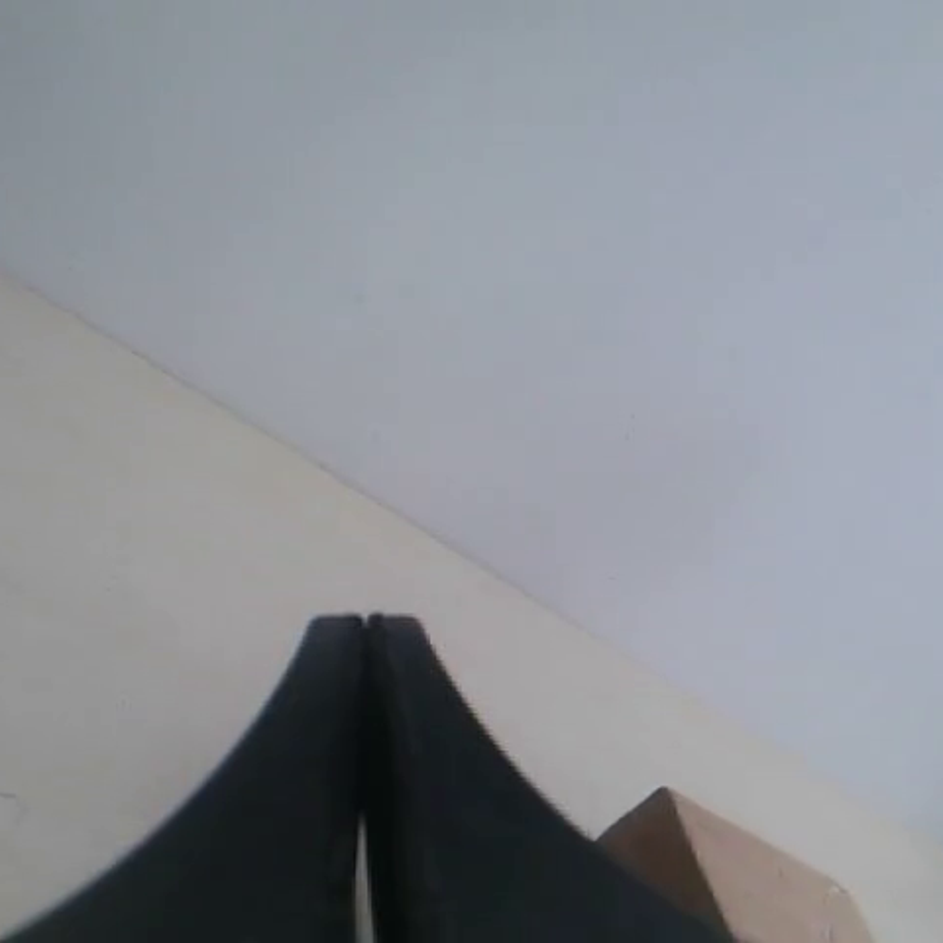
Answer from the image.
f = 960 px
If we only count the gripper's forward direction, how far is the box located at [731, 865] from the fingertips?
21.6 centimeters
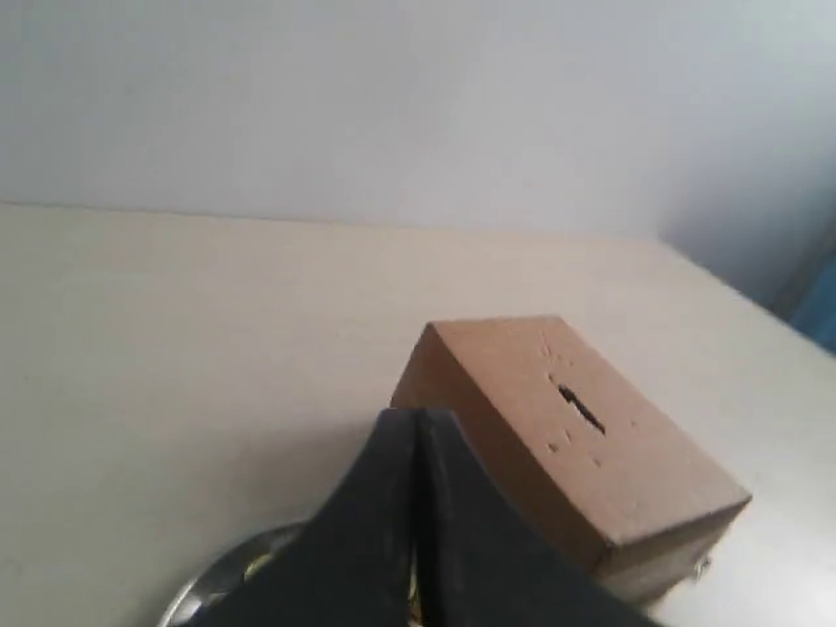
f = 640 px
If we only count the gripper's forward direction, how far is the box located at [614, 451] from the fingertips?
22.6 centimeters
